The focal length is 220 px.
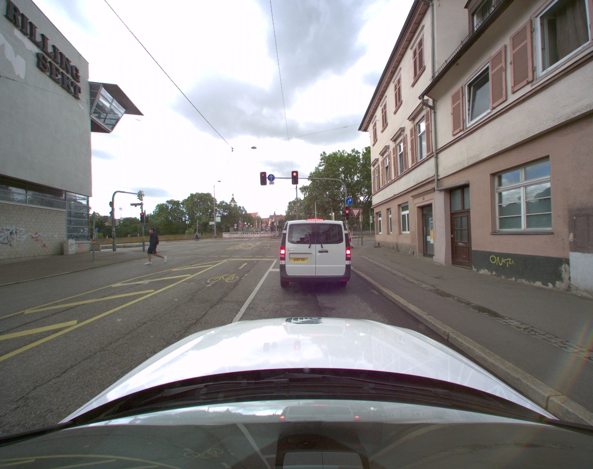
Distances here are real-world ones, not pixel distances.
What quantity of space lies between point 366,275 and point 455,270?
3301 mm

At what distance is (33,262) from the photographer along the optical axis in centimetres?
1283

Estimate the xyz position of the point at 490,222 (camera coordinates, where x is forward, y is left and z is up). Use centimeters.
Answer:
(688, -589, 34)

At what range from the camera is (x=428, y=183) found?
33.2ft

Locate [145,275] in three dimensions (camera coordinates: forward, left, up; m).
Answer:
(8.06, 5.64, -1.53)

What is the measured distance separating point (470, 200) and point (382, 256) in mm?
5375

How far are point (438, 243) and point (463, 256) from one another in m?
1.13

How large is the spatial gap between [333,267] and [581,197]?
5394 millimetres

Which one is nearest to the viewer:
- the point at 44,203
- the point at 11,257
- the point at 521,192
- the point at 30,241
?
the point at 521,192

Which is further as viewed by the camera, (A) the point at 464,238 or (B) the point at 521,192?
(A) the point at 464,238

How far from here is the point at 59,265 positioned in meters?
11.8

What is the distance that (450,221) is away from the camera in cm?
897

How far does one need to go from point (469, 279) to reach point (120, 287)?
10.1 metres

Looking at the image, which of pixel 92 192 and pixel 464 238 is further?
pixel 92 192

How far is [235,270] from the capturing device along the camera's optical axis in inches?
351

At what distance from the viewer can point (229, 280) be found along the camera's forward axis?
281 inches

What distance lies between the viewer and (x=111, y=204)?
21.1 meters

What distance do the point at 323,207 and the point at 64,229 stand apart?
4099 centimetres

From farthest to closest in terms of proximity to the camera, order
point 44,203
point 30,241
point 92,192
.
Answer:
point 92,192 → point 44,203 → point 30,241

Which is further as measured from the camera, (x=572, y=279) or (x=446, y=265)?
(x=446, y=265)

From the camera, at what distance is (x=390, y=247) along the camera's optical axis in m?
15.5

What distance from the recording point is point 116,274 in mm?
8513

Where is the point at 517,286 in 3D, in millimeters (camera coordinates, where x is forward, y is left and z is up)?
(5535, -5416, -1313)
